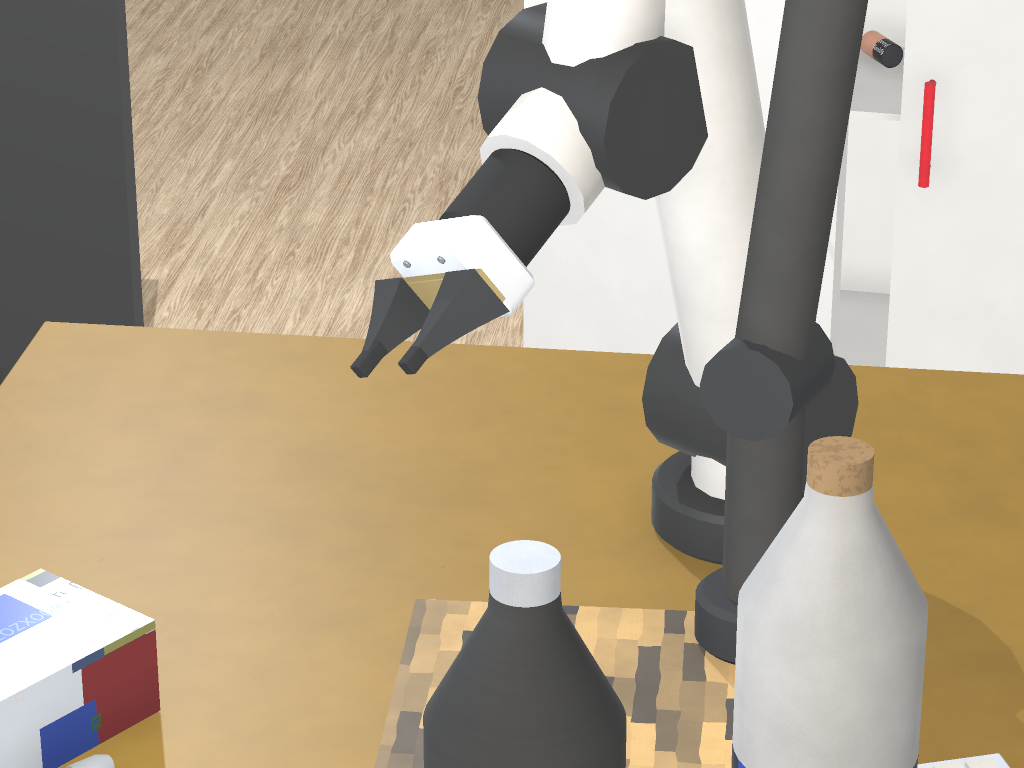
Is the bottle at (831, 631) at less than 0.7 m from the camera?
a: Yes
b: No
b: No

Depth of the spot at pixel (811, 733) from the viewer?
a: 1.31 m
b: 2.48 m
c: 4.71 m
a: 1.31 m

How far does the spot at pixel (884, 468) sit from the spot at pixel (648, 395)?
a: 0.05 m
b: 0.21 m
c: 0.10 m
b: 0.21 m

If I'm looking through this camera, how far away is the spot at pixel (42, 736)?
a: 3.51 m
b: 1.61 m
b: 1.61 m

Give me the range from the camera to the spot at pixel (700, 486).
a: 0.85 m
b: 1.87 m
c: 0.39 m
b: 1.87 m

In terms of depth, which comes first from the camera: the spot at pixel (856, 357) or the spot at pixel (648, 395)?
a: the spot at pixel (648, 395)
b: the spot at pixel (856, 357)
a: the spot at pixel (648, 395)

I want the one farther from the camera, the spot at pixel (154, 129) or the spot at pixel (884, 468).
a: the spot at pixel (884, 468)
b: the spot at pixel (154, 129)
b: the spot at pixel (154, 129)

